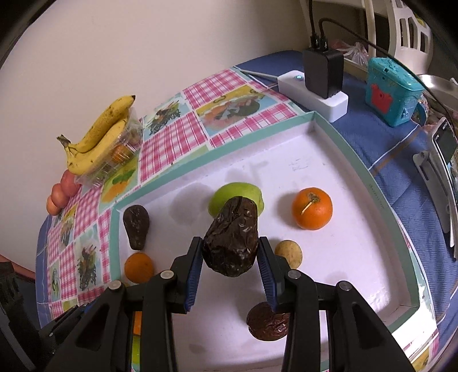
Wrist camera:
Q1. What's the end-to-end length of the dark wrinkled avocado?
[a] 0.028m
[b] 0.110m
[c] 0.055m
[d] 0.218m
A1. c

Q2. Please work out how wide the dark wrinkled avocado is.
[a] 0.055m
[b] 0.088m
[c] 0.034m
[d] 0.021m
A2. c

Q3. Is it the black charger or the dark round fruit that's closer to the camera?
[a] the black charger
[b] the dark round fruit
A3. b

